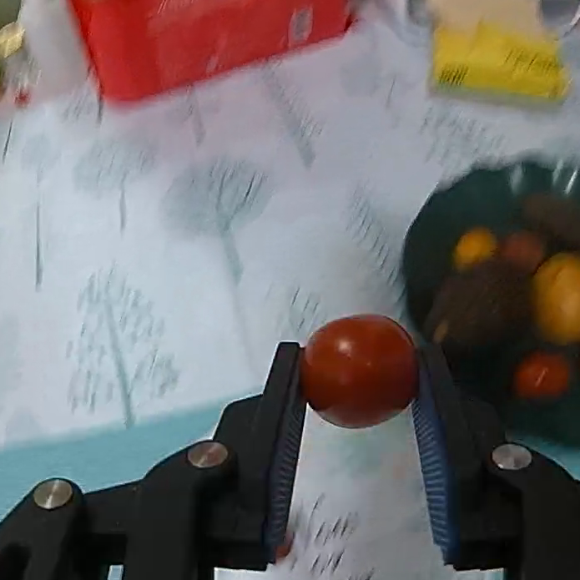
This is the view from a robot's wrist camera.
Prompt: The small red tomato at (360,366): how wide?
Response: About 1.0 in

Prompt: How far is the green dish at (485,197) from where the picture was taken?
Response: About 15.4 in

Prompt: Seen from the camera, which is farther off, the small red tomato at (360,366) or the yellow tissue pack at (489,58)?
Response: The yellow tissue pack

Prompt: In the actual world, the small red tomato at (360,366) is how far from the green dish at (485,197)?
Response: About 12.2 in

